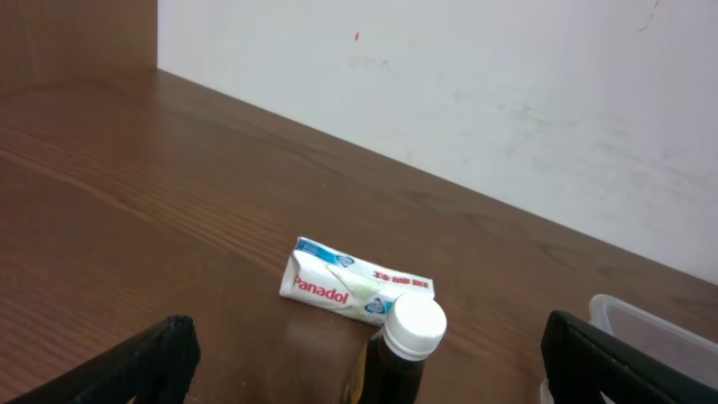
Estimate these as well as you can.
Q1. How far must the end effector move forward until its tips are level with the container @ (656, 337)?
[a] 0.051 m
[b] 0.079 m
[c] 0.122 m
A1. c

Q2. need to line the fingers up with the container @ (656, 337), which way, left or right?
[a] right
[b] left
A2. a

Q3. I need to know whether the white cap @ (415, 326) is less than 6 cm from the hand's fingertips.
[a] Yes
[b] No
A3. b

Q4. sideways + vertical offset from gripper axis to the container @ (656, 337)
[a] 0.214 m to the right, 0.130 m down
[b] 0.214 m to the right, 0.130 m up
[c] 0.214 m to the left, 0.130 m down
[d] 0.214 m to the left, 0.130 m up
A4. a

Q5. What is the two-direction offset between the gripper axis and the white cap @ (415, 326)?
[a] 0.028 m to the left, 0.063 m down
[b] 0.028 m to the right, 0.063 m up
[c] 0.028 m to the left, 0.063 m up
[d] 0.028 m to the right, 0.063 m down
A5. d

